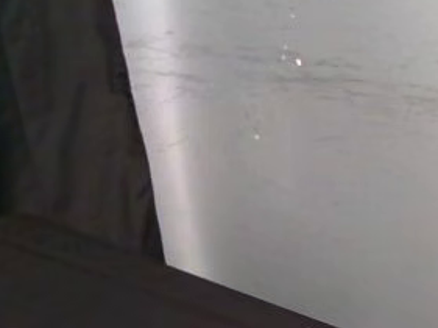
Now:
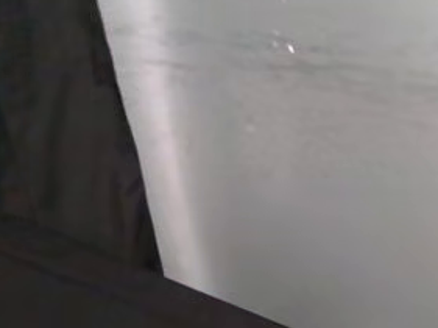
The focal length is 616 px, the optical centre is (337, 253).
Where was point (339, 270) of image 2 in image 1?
[339, 274]
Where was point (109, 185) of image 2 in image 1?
[120, 189]
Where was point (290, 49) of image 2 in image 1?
[298, 62]
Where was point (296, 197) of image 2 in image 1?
[300, 204]
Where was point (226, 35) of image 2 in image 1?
[237, 49]
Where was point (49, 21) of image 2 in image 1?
[69, 32]
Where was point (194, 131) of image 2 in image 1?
[201, 141]
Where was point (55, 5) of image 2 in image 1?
[76, 17]
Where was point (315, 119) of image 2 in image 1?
[320, 129]
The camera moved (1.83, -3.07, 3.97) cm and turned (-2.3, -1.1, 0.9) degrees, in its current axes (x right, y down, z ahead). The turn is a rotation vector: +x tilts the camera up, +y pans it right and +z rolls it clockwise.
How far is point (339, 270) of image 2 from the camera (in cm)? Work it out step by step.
In image 1: (339, 274)
Lens distortion: small
Without the rotation = (339, 274) rotated by (2.3, 1.1, -0.9) degrees = (351, 249)
Disparity in y = 249 − 270 = -21 px
Pixels from centre = 249 − 253 = -4 px
Depth = (focal length × move down − pixels from centre × move ahead) / disparity = (616 × (-3.07) − (-4) × 3.97) / (-21) = (-1891.12 − (-15.88)) / (-21) = -1875.24 / (-21) = 89.3 cm
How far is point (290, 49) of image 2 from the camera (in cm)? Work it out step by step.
In image 1: (298, 62)
Lens distortion: small
Without the rotation = (298, 62) rotated by (2.3, 1.1, -0.9) degrees = (306, 35)
Disparity in x = 306 − 290 = 16 px
Pixels from centre = 306 − 337 = -31 px
Depth = (focal length × move right − pixels from centre × move ahead) / disparity = (616 × 1.83 − (-31) × 3.97) / 16 = (1127.28 − (-123.07)) / 16 = 1250.35 / 16 = 78.1 cm
